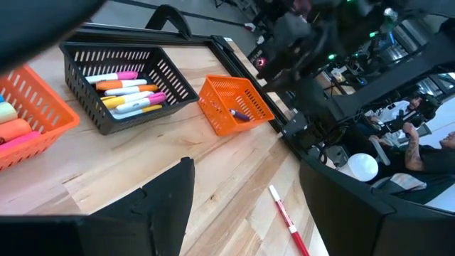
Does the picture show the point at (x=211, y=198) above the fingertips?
No.
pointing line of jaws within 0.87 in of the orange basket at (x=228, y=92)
No
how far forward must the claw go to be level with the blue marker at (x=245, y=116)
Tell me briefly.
Looks like 15.6 in.
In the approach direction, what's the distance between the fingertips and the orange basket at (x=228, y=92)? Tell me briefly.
Around 16.3 in forward.
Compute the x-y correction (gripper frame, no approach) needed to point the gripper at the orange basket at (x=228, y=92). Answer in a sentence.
Shift 0.5 in left and 1.6 in down.
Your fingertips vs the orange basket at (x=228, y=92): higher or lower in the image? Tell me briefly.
The fingertips are lower in the image.
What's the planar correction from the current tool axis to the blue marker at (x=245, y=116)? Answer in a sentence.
You'd move 1.0 in right and 3.6 in down.
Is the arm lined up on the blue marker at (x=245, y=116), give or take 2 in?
No
